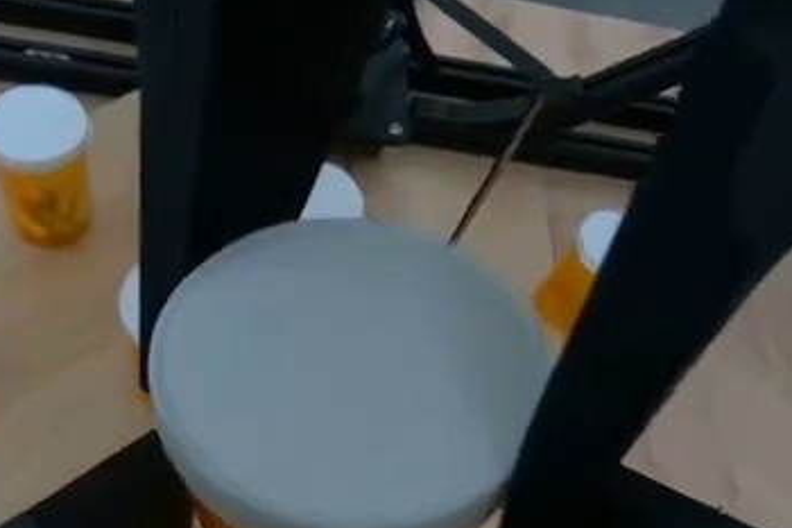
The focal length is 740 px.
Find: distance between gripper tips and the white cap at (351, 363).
3.3 cm
